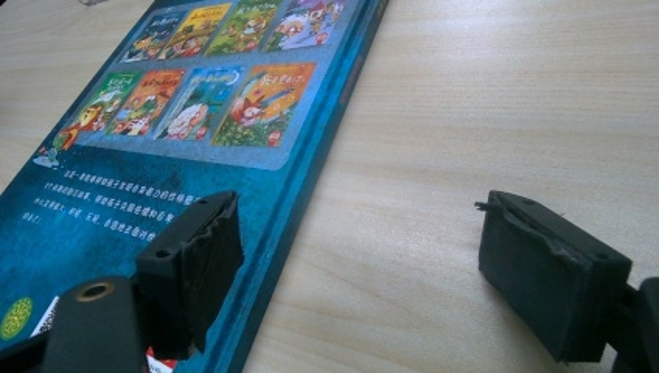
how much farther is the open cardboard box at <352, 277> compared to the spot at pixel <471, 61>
There isn't an open cardboard box in this view.

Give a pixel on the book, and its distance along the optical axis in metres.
<179, 132>, 0.198 m

